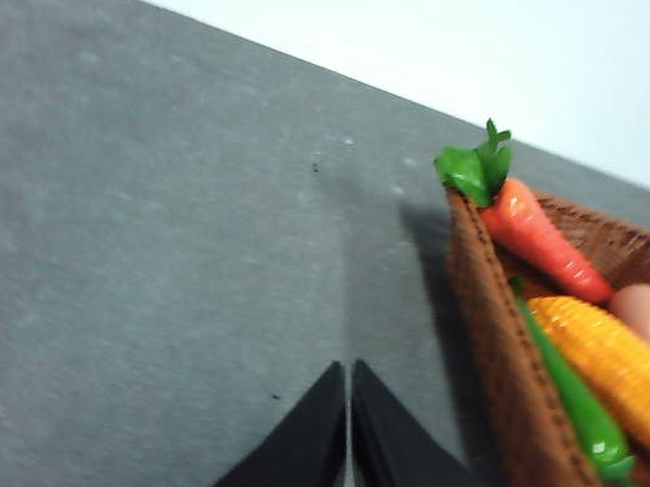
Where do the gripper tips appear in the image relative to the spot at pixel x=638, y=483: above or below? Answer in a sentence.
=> The gripper tips appear above the spot at pixel x=638, y=483 in the image.
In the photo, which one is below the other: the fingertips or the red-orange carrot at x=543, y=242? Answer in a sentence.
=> The fingertips appear below the red-orange carrot at x=543, y=242 in the photo.
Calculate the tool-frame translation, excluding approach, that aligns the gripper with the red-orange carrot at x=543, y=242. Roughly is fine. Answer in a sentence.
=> The alignment correction needed for the red-orange carrot at x=543, y=242 in the tool frame is 135 mm to the right and 67 mm down.
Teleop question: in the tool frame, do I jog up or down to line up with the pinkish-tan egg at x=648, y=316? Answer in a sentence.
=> In the gripper's own frame, the vertical direction toward the pinkish-tan egg at x=648, y=316 is down.
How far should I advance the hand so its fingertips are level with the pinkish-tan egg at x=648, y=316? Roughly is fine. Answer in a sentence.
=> The along-axis distance from the fingertips to the pinkish-tan egg at x=648, y=316 works out to 225 mm.
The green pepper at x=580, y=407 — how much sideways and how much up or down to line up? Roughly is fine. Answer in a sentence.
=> To point right at the green pepper at x=580, y=407, I need to shift 113 mm to the right and 103 mm down.
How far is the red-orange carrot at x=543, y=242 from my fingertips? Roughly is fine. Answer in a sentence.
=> From the fingertips, the distance to the red-orange carrot at x=543, y=242 comes to 303 mm.
